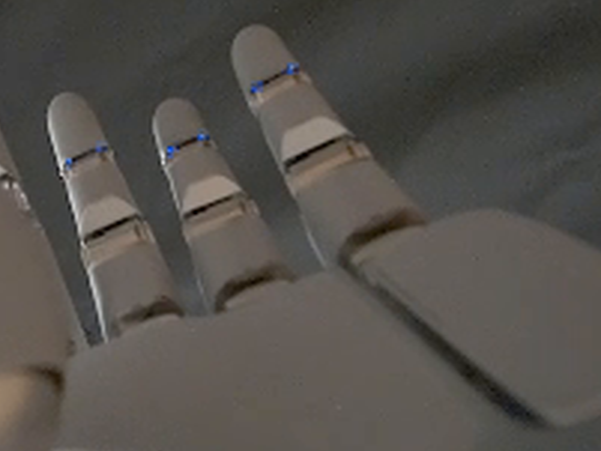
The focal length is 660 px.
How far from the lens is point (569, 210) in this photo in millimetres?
533

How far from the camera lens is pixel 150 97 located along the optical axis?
2.177ft

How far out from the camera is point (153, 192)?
0.696 meters

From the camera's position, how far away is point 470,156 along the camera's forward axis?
0.549 metres

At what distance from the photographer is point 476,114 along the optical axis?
0.539 m

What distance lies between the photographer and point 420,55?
0.542m

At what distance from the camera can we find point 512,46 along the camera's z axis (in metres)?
0.515

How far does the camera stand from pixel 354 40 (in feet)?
1.837

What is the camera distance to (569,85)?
509 millimetres

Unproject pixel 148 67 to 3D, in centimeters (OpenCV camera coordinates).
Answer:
(-15.1, -14.6, 65.5)

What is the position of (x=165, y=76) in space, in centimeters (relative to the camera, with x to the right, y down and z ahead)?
(-13.1, -13.6, 64.9)
